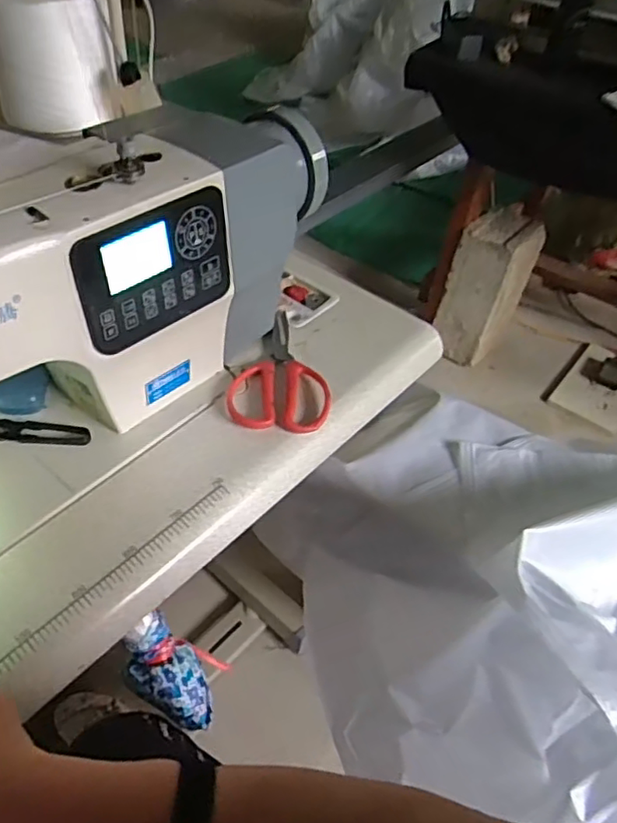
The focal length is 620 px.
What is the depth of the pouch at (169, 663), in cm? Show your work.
Edges: (123, 638), (213, 709)
True size across the line of sight ≈ 12.7 cm
Size in pixels = √((213 − 123)² + (709 − 638)²) = 115 px
Depth = focal length × true size / size in pixels = 620 × 12.7 / 115 = 68.5 cm
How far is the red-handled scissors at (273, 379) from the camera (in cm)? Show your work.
Edges: (280, 309), (280, 429)
True size across the line of sight ≈ 12.8 cm
Size in pixels = 429 − 309 = 120 px
Depth = focal length × true size / size in pixels = 620 × 12.8 / 120 = 66.1 cm
